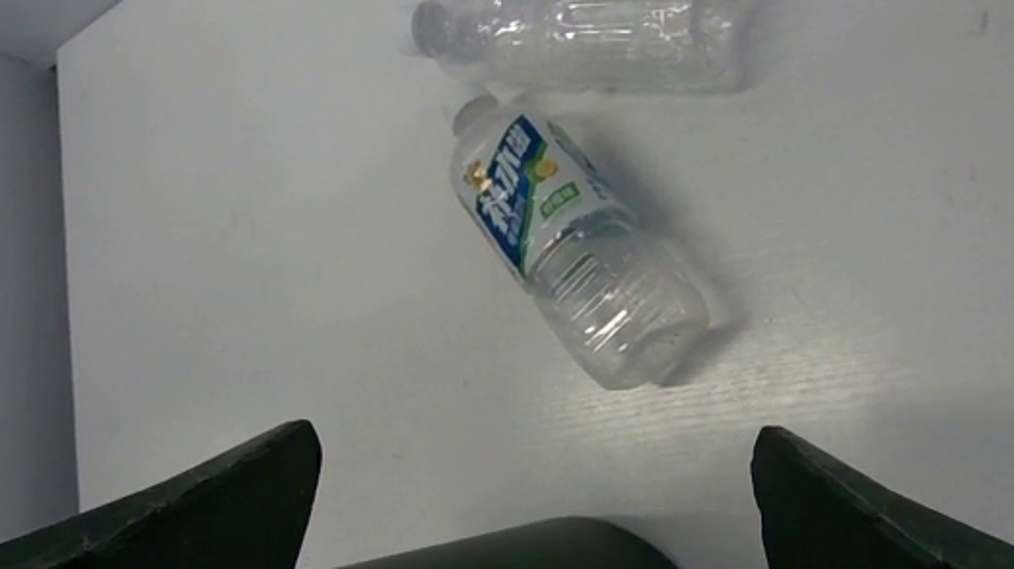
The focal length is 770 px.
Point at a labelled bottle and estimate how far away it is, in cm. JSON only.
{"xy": [614, 298], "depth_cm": 37.0}
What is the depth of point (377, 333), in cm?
52.0
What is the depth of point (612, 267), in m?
0.37
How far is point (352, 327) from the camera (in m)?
0.53
